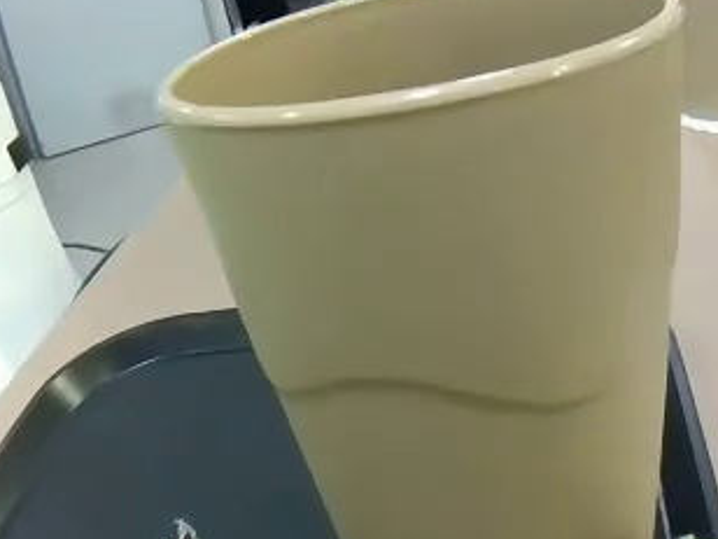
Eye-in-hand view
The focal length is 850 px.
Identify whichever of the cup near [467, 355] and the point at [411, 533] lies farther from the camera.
The point at [411, 533]
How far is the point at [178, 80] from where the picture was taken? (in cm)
13.5 cm
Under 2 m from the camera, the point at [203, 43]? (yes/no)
No
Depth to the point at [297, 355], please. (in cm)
12.7 cm
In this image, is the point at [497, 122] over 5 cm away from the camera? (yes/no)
Yes
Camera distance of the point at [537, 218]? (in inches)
4.2 in
